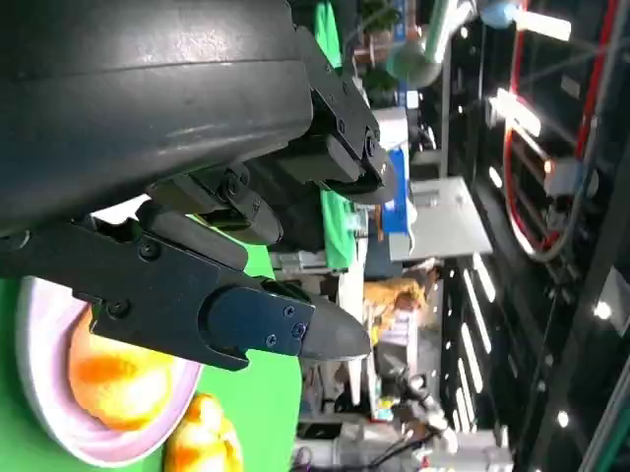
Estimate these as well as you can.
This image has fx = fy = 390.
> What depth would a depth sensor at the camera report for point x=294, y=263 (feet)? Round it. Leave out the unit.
4
